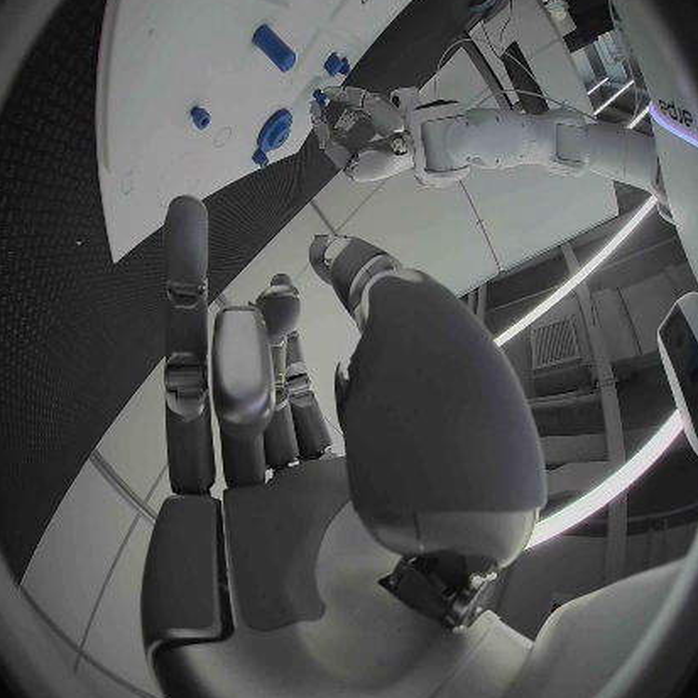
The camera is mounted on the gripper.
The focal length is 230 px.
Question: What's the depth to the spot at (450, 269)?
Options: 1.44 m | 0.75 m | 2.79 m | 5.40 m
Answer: 1.44 m

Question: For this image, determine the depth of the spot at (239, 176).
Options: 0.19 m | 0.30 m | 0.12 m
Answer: 0.30 m

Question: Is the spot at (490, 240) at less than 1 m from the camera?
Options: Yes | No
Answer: No

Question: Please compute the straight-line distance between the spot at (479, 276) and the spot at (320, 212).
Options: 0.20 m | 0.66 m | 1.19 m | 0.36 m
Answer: 1.19 m

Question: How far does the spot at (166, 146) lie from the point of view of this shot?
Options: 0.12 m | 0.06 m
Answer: 0.12 m

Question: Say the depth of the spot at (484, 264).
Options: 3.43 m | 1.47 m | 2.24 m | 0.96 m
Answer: 1.47 m

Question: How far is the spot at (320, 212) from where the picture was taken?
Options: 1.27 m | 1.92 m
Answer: 1.27 m

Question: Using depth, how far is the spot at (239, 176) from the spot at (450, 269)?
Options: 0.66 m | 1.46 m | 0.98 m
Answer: 1.46 m

